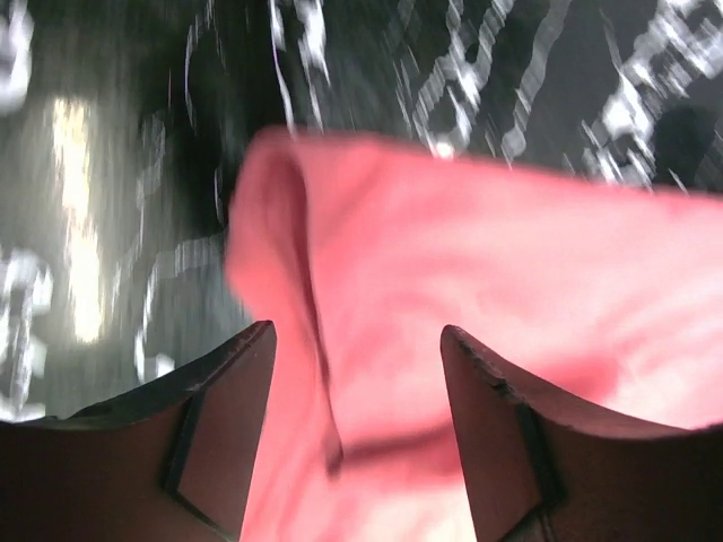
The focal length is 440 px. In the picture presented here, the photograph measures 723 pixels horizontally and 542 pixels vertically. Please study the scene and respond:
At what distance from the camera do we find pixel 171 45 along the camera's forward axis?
0.441 ft

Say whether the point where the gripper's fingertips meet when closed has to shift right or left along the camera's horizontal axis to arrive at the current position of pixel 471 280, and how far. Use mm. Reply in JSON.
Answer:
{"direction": "right", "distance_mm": 55}

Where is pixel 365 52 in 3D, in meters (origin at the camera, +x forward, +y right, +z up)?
(0.155, 0.001, 0.079)

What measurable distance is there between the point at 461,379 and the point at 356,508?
202mm

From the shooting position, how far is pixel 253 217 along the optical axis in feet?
0.543

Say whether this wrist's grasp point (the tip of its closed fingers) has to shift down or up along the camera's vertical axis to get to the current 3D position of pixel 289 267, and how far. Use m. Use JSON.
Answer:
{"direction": "up", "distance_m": 0.023}

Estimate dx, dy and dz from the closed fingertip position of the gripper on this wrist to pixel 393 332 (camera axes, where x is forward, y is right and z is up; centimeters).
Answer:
(6.2, 1.6, -0.8)

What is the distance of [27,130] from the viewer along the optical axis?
0.132 meters

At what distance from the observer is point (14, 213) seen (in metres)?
0.141

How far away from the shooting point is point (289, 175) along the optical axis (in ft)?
0.534

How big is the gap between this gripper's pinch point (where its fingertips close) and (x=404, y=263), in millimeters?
56

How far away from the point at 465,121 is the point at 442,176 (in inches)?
0.97

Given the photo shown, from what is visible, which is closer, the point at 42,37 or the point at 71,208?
the point at 42,37

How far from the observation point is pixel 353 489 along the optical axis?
24.2 cm

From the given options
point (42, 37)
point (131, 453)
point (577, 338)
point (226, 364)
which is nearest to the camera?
point (131, 453)

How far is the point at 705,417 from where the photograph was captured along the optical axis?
40.3cm

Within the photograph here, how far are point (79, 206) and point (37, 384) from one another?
77mm

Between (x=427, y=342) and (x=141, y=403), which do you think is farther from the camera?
(x=427, y=342)

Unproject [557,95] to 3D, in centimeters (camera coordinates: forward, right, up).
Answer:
(19.0, 8.5, 7.8)

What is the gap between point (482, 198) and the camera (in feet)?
0.641

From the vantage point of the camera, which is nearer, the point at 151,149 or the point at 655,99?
the point at 151,149

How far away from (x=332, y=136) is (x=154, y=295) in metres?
0.092

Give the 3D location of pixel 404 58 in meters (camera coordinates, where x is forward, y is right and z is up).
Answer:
(0.161, 0.015, 0.080)

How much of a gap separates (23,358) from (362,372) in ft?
0.460

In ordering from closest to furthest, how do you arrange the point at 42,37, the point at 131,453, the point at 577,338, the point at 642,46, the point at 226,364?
the point at 131,453 → the point at 226,364 → the point at 42,37 → the point at 642,46 → the point at 577,338

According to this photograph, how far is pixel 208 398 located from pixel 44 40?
11.5cm

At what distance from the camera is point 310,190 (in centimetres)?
16.4
